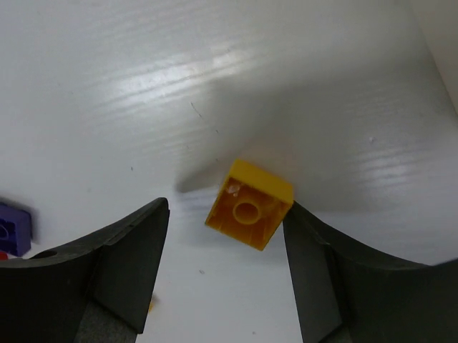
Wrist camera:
### Which sideways direction, left or right, would bring the gripper nearer to the purple brick at (14, 229) as the camera sees it?
Left.

### To set a cup down as far from the purple brick at (14, 229) as possible, which side of the image should it go on, left or right?
Right.

